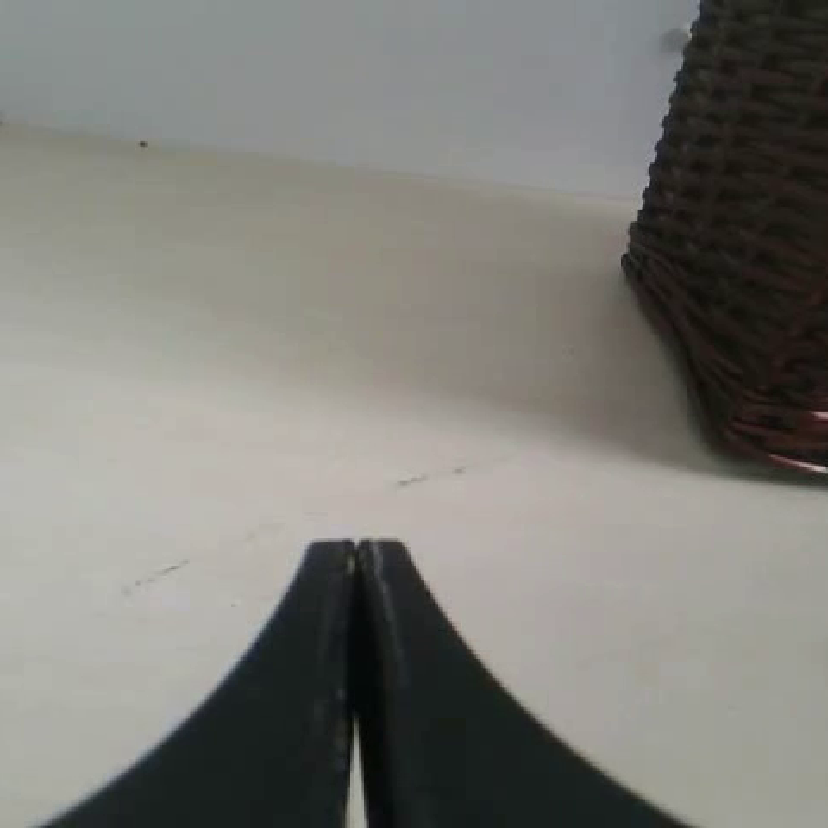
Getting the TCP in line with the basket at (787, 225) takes 8 inches right and 0 inches up.
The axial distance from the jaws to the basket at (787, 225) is 11 inches.
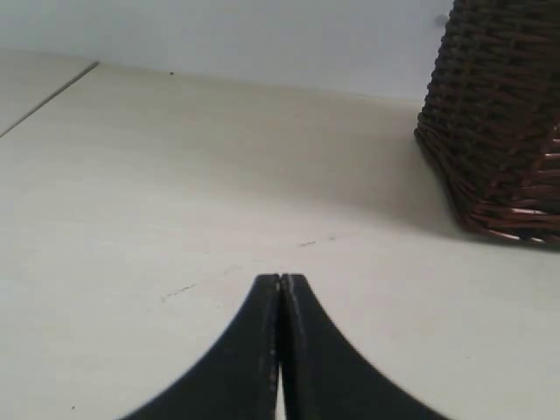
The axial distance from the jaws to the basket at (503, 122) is 10 inches.
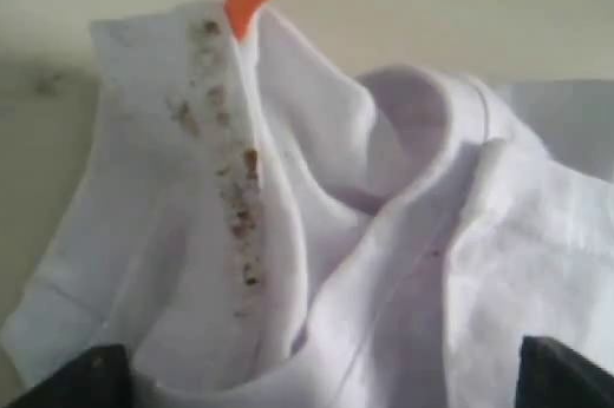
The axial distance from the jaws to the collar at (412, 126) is 2 inches.
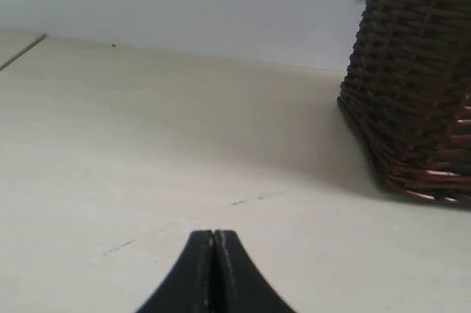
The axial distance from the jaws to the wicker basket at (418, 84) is 11 inches.
